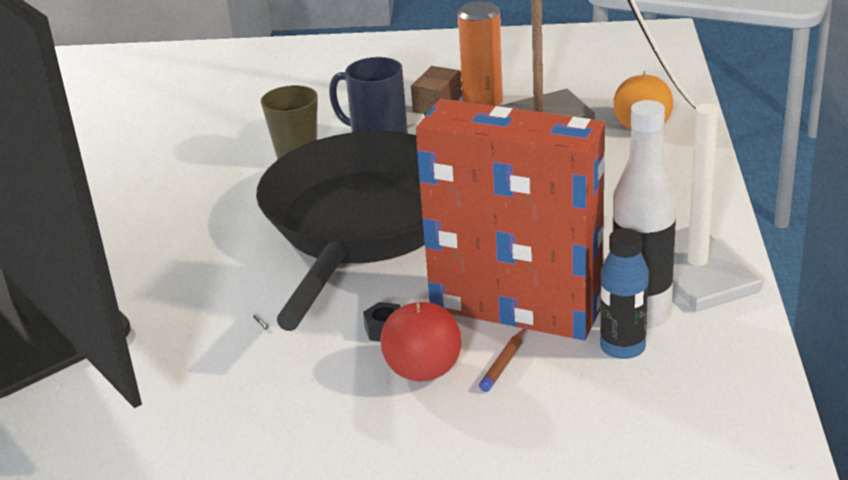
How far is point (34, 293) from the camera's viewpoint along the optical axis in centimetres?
124.7

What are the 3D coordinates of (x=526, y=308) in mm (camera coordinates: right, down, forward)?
(101, 68, 1285)

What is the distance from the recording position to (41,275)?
3.933ft

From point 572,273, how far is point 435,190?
0.153 m

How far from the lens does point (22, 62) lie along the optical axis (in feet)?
3.247

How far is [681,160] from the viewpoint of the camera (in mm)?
1552

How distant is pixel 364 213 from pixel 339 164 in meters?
0.101

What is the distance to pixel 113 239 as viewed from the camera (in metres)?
1.489

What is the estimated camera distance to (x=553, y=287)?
125.7cm

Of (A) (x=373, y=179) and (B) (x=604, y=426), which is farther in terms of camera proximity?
(A) (x=373, y=179)

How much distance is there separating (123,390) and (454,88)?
72.1 centimetres

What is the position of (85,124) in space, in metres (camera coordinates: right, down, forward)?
(-0.450, -0.154, 1.729)

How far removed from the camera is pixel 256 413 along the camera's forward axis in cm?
122.1

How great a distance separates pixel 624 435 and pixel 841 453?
866 millimetres

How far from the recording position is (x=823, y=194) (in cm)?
195.9

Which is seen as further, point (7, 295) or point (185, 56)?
point (185, 56)

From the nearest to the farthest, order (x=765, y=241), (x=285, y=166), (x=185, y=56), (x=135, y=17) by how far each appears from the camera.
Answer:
(x=285, y=166), (x=185, y=56), (x=765, y=241), (x=135, y=17)
